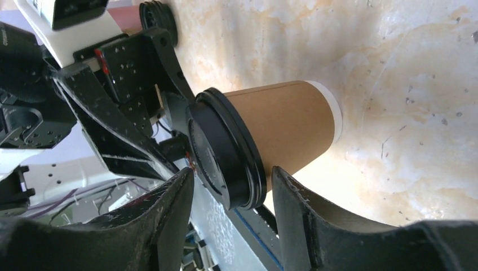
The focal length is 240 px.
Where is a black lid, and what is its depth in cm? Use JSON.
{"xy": [231, 172], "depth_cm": 14.1}
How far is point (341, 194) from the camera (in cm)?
21.5
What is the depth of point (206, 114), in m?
0.149
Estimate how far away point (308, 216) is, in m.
0.078
